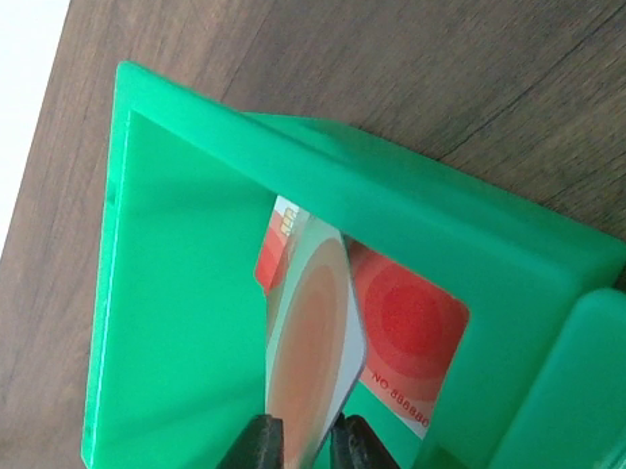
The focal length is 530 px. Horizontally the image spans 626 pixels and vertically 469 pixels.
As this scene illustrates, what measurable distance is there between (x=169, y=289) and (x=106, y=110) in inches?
7.58

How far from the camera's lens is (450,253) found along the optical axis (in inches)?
2.88

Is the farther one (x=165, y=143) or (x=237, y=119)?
(x=165, y=143)

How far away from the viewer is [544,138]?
5.51 inches

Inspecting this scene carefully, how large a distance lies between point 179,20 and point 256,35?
0.059m

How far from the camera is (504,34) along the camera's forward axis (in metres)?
0.145

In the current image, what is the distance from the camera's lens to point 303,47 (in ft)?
0.648

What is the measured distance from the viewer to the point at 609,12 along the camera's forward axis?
0.418ft

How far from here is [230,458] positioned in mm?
72

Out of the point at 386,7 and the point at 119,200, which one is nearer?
the point at 119,200

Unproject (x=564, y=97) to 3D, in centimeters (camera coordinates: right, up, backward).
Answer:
(6.4, 3.4, -13.6)

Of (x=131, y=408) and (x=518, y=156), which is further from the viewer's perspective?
(x=131, y=408)

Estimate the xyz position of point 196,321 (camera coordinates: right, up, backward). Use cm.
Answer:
(-4.0, -3.0, -18.1)

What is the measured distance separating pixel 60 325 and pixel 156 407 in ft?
0.866

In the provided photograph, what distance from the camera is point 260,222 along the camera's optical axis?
0.178 metres

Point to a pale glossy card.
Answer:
(308,338)

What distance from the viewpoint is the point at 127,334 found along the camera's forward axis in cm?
16.4

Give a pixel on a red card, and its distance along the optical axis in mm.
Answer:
(417,323), 132 mm
